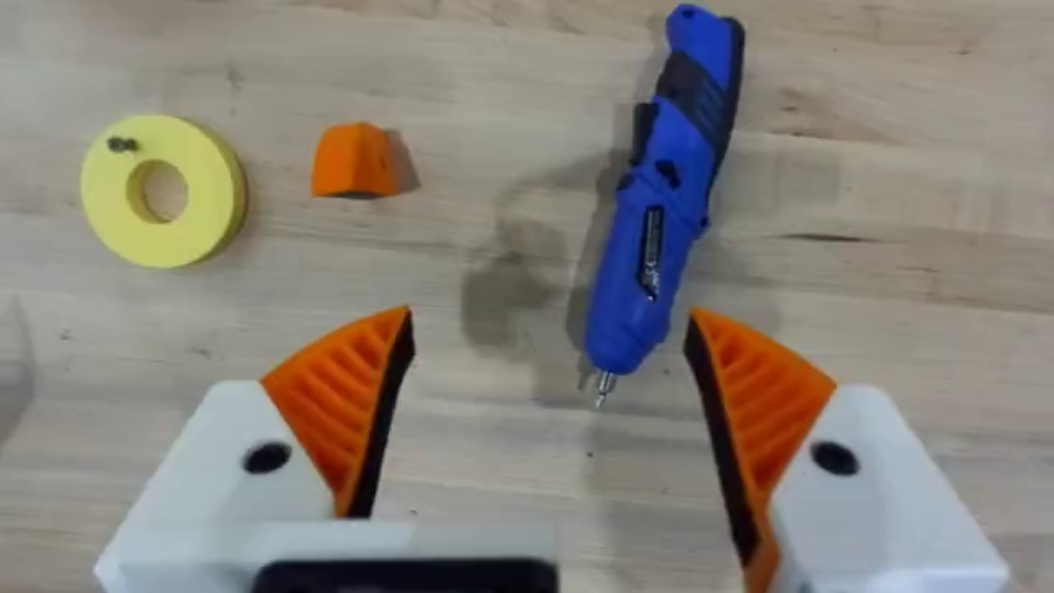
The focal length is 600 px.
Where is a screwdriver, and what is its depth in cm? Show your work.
Pixel: (682, 124)
Edges: (616, 199), (708, 222)
Size in the image = sqrt((708 - 616)^2 + (222 - 199)^2) = 95 px
True size ≈ 5.2 cm
Depth = focal length * true size / size in the image = 600 * 5.2 / 95 = 32.8 cm
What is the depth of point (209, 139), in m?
0.346
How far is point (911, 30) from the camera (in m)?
0.349
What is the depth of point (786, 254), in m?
0.366
